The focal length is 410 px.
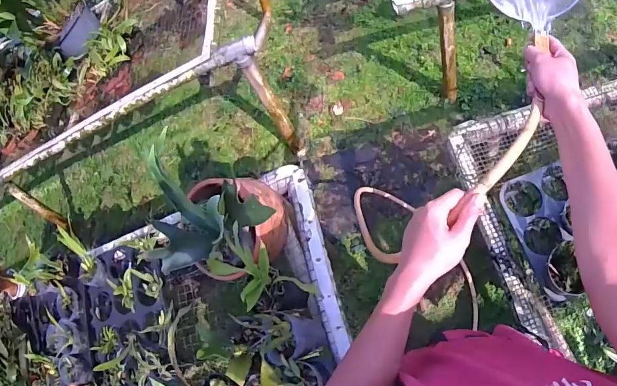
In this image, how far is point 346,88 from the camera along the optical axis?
185.2 centimetres

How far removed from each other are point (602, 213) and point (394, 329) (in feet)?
0.883

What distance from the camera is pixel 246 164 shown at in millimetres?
1843

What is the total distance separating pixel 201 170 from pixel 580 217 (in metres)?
1.785

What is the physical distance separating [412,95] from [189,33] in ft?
4.914

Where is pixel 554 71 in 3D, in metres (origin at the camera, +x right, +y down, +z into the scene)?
(0.309, -0.153, 0.436)

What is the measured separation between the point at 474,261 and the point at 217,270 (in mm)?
966

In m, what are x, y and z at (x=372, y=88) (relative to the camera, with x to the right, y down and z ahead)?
(0.287, -0.477, 1.813)

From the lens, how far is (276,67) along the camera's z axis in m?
2.002

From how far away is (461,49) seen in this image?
1.768 m

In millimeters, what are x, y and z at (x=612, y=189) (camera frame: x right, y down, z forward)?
(328, 5, 359)

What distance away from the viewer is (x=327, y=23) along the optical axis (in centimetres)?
203.8

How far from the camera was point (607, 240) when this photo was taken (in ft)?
1.146

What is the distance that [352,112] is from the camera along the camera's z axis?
1.786 meters

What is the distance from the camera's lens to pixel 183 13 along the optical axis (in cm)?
241.2

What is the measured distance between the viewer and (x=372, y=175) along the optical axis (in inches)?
65.65
